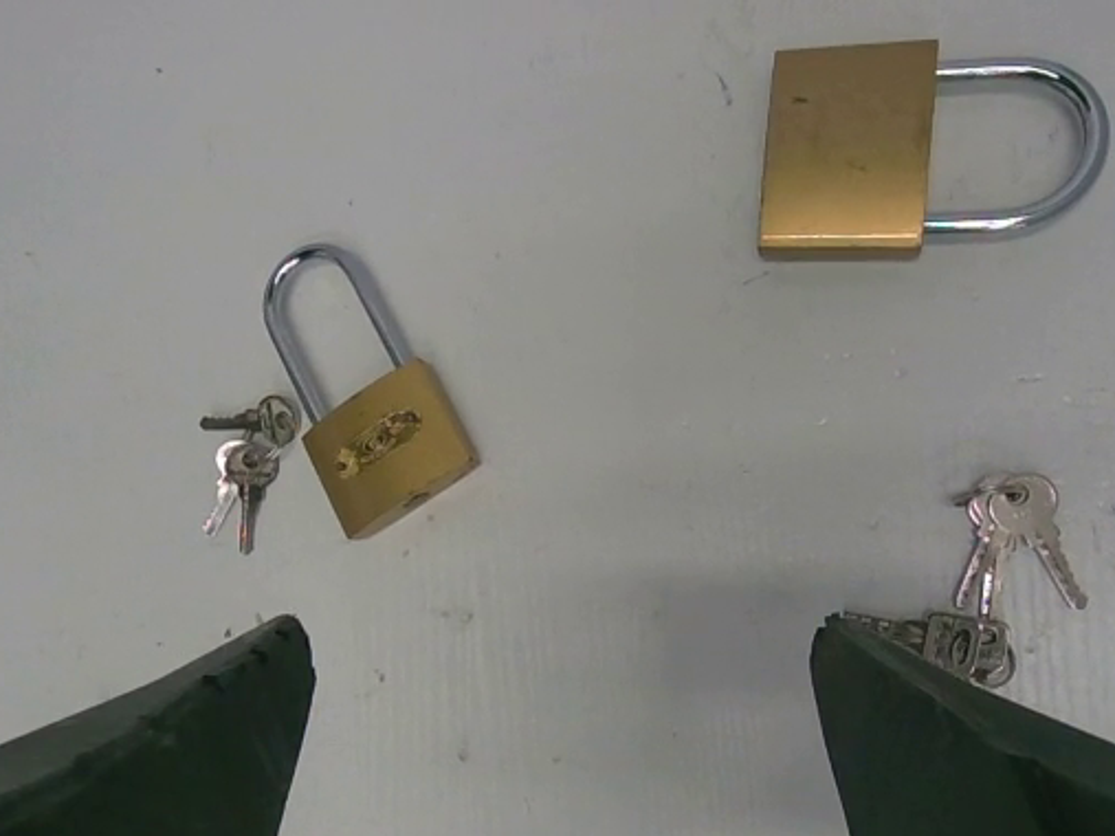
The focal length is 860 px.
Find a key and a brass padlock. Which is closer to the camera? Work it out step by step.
Key: pixel (251, 467), depth ≈ 34.1 cm
Brass padlock: pixel (388, 449), depth ≈ 30.9 cm
Comparison: 30.9 < 34.1
Closer: brass padlock
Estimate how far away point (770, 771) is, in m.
0.276
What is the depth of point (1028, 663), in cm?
25.4
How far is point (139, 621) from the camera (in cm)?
35.8
